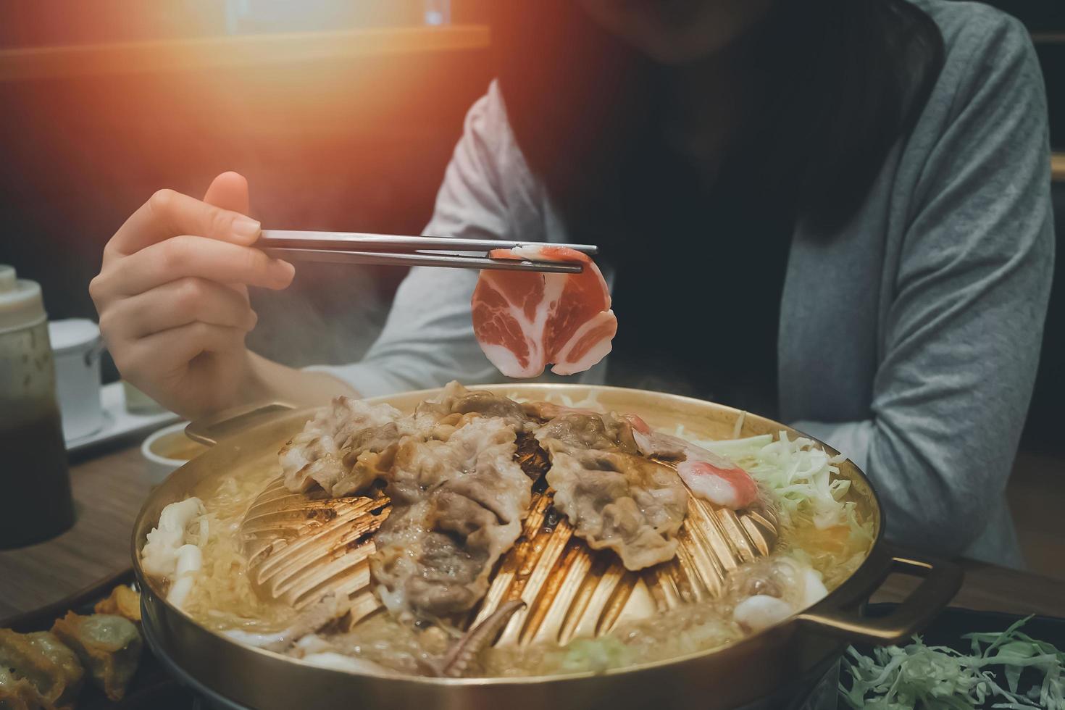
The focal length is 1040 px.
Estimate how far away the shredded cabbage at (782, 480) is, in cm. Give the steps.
Opposite edges: (691, 442), (861, 525)
Physical span ≈ 8.3 cm
Apparent span = √((861 − 691)² + (525 − 442)²) = 189 px
Depth = focal length × physical span / apparent span = 1040 × 8.3 / 189 = 45.7 cm
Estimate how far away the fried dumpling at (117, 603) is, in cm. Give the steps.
Opposite edges: (94, 605), (140, 605)
Physical span ≈ 2.2 cm
Apparent span = 140 − 94 = 46 px
Depth = focal length × physical span / apparent span = 1040 × 2.2 / 46 = 49.7 cm
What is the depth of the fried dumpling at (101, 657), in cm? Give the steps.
Opposite edges: (57, 620), (122, 697)
Physical span ≈ 4.5 cm
Apparent span = √((122 − 57)² + (697 − 620)²) = 101 px
Depth = focal length × physical span / apparent span = 1040 × 4.5 / 101 = 46.3 cm
